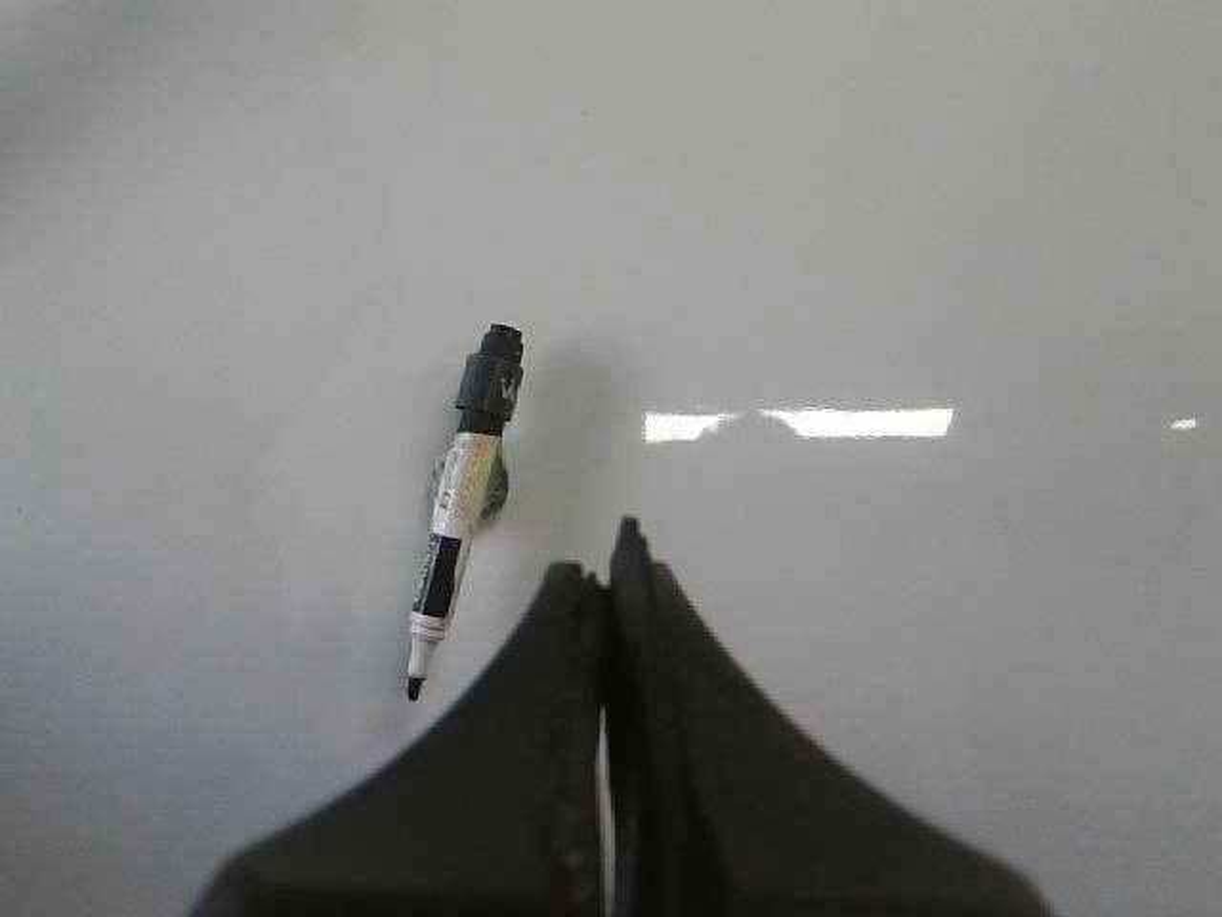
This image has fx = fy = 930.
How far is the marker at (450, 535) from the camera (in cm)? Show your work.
Actual size: about 13.9 cm
Edge pixels: (408, 695), (505, 327)
Apparent size = sqrt((505 - 408)^2 + (695 - 327)^2) = 381 px
Distance from the camera = focal length * actual size / apparent size = 930 * 13.9 / 381 = 33.9 cm
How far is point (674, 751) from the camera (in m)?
0.079
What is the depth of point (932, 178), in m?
0.385
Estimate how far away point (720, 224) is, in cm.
38.0
